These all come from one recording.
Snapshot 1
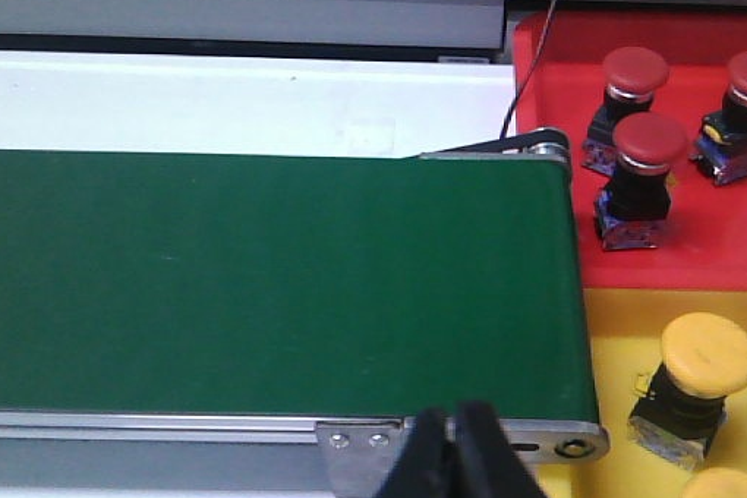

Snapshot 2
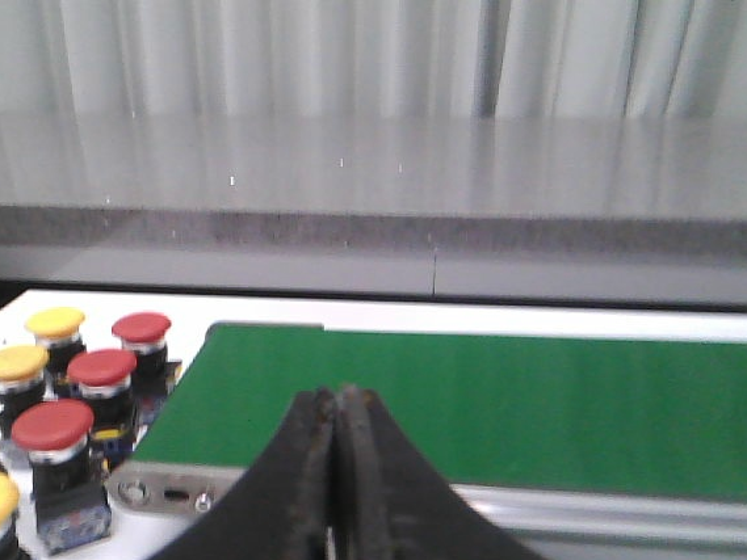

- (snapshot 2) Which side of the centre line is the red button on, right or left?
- Left
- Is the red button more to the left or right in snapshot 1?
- Right
